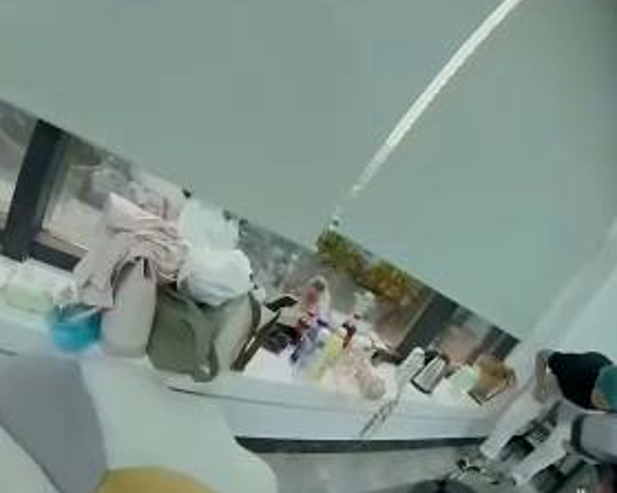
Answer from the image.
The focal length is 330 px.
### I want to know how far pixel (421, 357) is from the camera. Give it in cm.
140.5 cm

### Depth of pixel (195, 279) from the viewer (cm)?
90.6 cm

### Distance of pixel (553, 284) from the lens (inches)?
67.1 in

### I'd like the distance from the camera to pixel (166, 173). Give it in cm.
94.7 cm

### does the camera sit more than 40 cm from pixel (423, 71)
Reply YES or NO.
YES

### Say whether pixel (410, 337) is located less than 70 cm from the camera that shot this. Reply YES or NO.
NO

